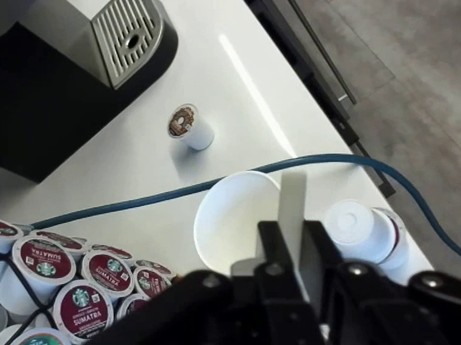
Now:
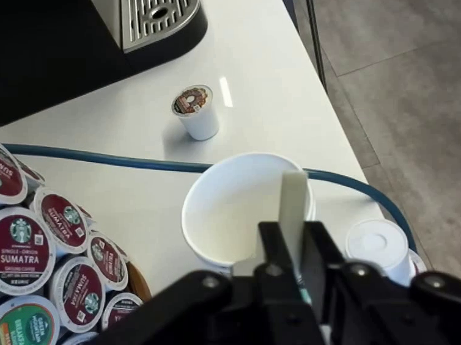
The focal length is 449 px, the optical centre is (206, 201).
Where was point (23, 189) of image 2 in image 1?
[72, 265]
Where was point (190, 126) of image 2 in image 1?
[189, 141]
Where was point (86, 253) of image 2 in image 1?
[135, 290]
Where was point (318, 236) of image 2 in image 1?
on the gripper
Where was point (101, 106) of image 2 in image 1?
[112, 141]
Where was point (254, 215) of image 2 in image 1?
[252, 220]
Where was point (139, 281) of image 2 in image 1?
hidden
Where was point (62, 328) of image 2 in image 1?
out of view
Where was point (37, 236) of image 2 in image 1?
[94, 296]
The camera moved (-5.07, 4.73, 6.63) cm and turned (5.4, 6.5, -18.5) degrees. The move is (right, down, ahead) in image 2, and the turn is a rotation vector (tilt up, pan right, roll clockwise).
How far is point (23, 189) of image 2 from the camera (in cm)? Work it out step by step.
In image 1: (72, 265)
Lens distortion: small
With the camera's turn undone = (72, 265) rotated by (-5.4, -6.5, 18.5) degrees = (-9, 255)
Shift in y = 255 - 189 = 66 px
Pixels from centre = 255 - 201 = 54 px
Depth = (focal length · move down - pixels from centre · move ahead) / shift = (449 · 4.73 - 54 · 6.63) / 66 = (2123.77 - 358.02) / 66 = 1765.75 / 66 = 26.8 cm
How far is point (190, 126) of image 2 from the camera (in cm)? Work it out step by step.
In image 1: (189, 141)
Lens distortion: small
With the camera's turn undone = (189, 141) rotated by (-5.4, -6.5, 18.5) degrees = (152, 172)
Shift in y = 172 - 126 = 46 px
Pixels from centre = 172 - 201 = -29 px
Depth = (focal length · move down - pixels from centre · move ahead) / shift = (449 · 4.73 - (-29) · 6.63) / 46 = (2123.77 - (-192.27)) / 46 = 2316.04 / 46 = 50.3 cm
